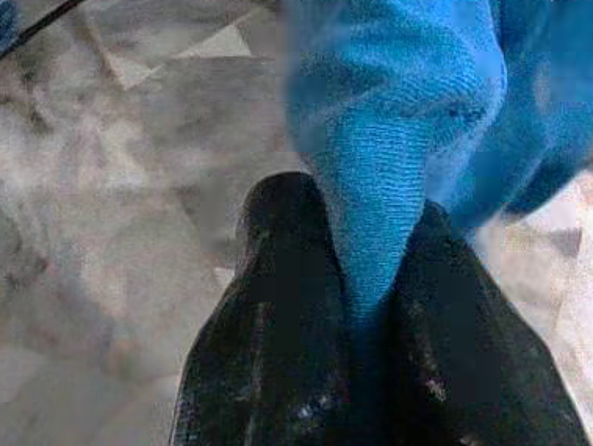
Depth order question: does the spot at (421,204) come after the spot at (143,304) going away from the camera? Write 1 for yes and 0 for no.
0
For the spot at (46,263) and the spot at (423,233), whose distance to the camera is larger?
The spot at (46,263) is further away.
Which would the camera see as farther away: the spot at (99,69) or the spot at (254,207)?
The farther one is the spot at (99,69).
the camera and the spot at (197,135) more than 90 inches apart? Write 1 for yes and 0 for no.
0
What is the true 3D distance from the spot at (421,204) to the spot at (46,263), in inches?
roughly 37.0 inches
